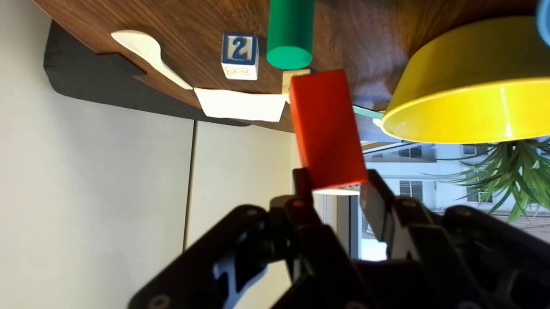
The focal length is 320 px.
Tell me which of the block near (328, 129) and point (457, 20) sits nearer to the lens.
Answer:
the block near (328, 129)
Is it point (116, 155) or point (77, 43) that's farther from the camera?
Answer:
point (116, 155)
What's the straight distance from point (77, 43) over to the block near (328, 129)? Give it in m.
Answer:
1.342 m
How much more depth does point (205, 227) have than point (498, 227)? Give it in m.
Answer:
1.610 m
